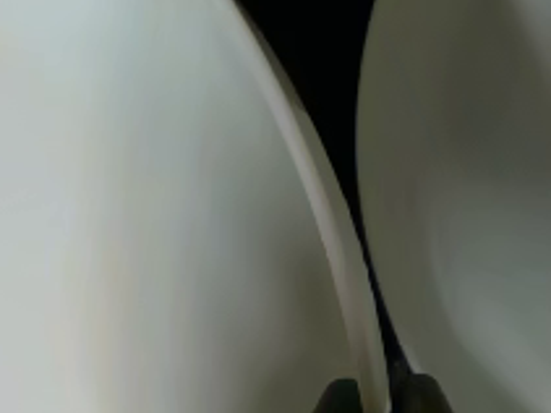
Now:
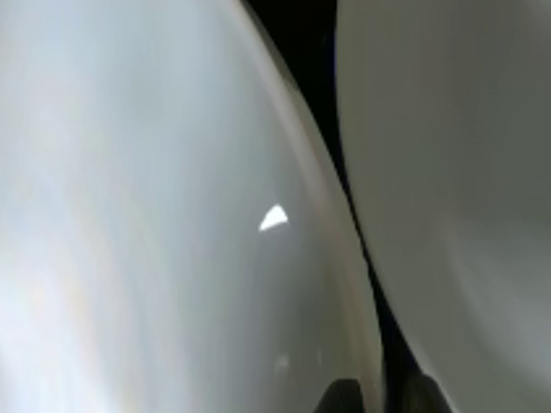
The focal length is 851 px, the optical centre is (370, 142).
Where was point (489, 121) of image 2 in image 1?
[480, 151]
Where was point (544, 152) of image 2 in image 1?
[523, 183]
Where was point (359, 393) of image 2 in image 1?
on the gripper
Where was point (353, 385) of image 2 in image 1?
on the gripper
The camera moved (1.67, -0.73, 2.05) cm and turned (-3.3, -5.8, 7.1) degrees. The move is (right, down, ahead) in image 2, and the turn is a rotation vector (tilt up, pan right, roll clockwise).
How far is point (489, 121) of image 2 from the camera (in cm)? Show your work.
In image 1: (480, 151)
Lens distortion: small
Corrected for the turn = (480, 151) rotated by (3.3, 5.8, -7.1) degrees = (566, 82)
Disparity in x = 566 − 489 = 77 px
Pixels from centre = 566 − 370 = 196 px
Depth = (focal length × move right − pixels from centre × move ahead) ÷ disparity = (851 × 1.67 − 196 × 2.05) ÷ 77 = (1421.17 − 401.8) ÷ 77 = 1019.37 ÷ 77 = 13.2 cm
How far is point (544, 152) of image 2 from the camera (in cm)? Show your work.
In image 1: (523, 183)
Lens distortion: small
Corrected for the turn = (523, 183) rotated by (3.3, 5.8, -7.1) degrees = (615, 109)
Disparity in x = 615 − 544 = 71 px
Pixels from centre = 615 − 370 = 245 px
Depth = (focal length × move right − pixels from centre × move ahead) ÷ disparity = (851 × 1.67 − 245 × 2.05) ÷ 71 = (1421.17 − 502.25) ÷ 71 = 918.92 ÷ 71 = 12.9 cm
